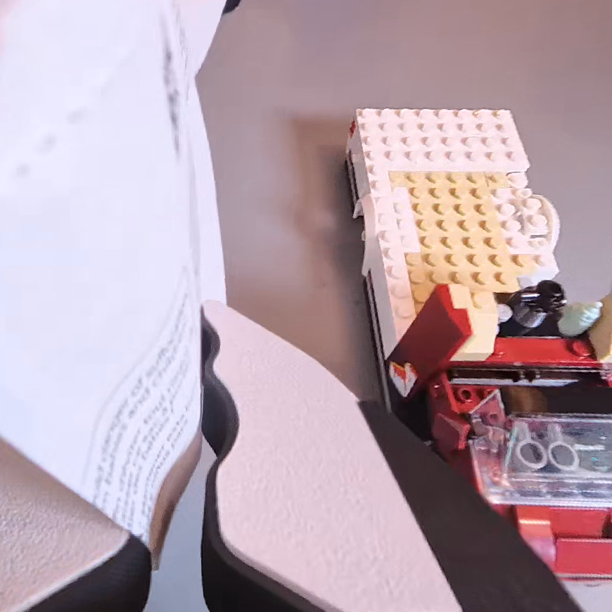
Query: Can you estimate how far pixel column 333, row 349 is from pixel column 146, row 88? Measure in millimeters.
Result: About 169 mm.
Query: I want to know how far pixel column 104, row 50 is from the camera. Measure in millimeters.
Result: I'd say 51 mm.
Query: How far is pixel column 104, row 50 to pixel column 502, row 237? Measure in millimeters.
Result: Just about 207 mm.
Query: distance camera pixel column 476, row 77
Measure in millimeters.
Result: 318 mm.
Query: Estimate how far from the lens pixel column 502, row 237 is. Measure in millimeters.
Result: Around 238 mm.
